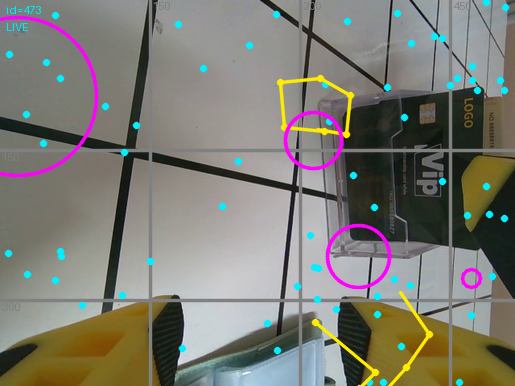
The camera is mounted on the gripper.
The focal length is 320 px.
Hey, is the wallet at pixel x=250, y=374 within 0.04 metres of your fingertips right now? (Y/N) N
